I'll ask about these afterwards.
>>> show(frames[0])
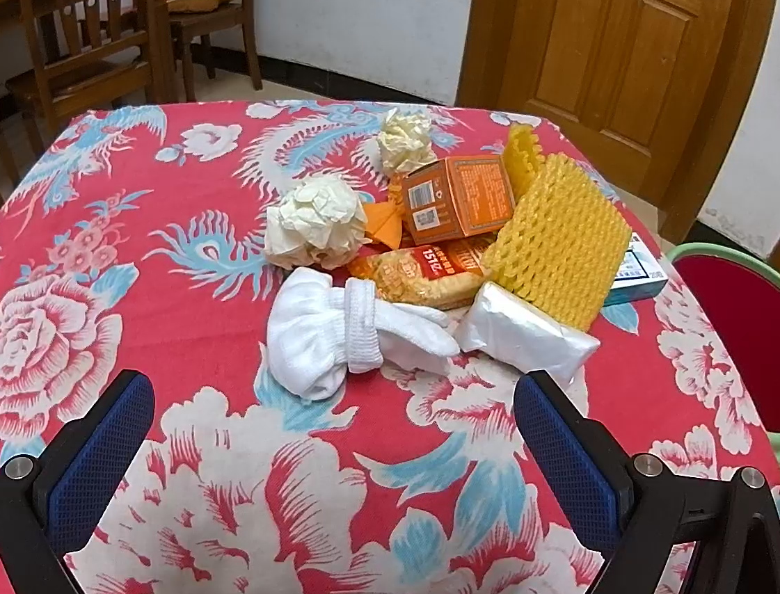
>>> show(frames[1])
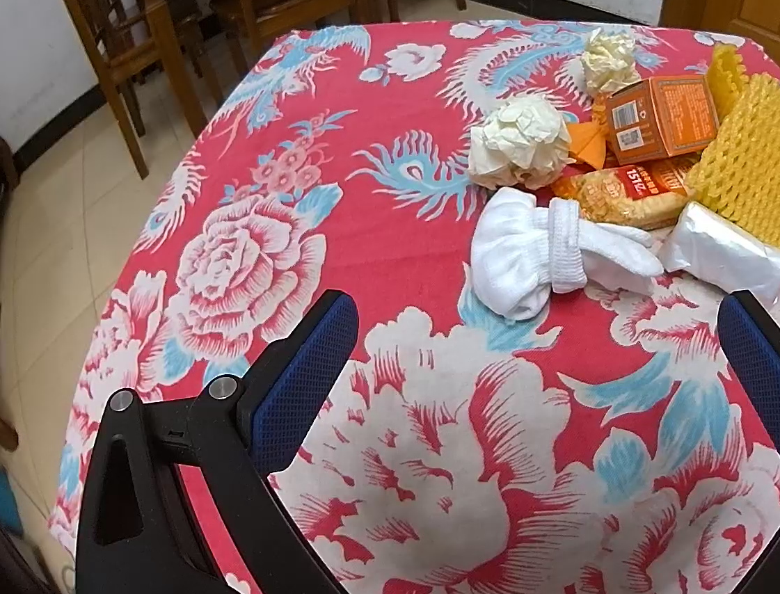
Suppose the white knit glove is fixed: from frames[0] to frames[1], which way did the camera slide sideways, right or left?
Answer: left
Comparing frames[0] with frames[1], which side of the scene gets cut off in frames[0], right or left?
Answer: left
